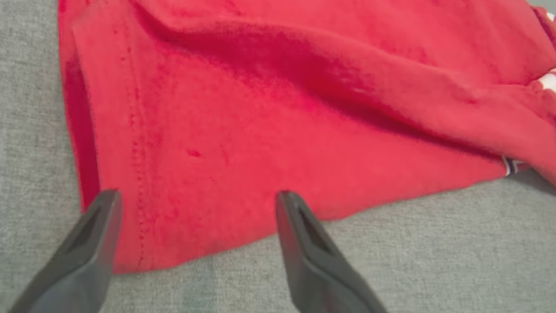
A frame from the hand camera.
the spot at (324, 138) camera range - 17.6 cm
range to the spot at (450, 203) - 21.6 cm
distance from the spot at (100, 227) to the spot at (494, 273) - 20.2 cm
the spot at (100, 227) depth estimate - 8.2 cm
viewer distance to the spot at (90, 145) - 12.0 cm
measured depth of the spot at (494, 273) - 21.5 cm
